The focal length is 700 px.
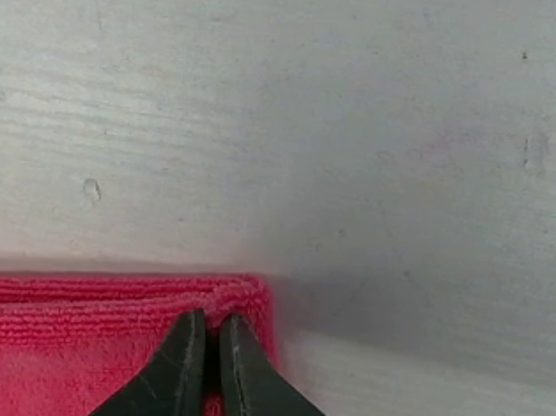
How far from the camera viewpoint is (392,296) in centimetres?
14.8

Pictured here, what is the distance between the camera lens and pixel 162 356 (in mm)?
112

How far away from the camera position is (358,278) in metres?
0.148

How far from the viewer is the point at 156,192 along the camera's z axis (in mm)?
149

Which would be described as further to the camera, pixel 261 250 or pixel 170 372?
pixel 261 250

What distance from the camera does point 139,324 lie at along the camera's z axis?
15.4 centimetres

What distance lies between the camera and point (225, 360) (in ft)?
0.377

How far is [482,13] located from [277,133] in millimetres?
42

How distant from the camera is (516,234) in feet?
0.451

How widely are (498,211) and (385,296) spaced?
0.095 ft

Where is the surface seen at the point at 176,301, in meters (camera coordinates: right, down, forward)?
(-0.023, 0.021, 0.152)

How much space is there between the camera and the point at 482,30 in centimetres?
12.4

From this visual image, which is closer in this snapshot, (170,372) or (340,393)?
(170,372)

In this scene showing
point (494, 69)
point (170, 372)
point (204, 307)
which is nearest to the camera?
point (170, 372)

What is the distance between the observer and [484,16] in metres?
0.123

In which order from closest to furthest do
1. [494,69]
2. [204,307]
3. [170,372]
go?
[170,372], [494,69], [204,307]

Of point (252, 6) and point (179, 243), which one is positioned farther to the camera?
point (179, 243)

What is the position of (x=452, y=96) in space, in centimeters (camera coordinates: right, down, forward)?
(3.1, -2.0, 12.9)

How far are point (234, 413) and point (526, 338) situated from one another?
8.0 centimetres

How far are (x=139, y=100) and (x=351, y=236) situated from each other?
0.051m

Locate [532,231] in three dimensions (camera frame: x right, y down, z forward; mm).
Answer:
(48, 5, 137)

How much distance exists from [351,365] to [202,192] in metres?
0.052

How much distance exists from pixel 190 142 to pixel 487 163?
0.058m
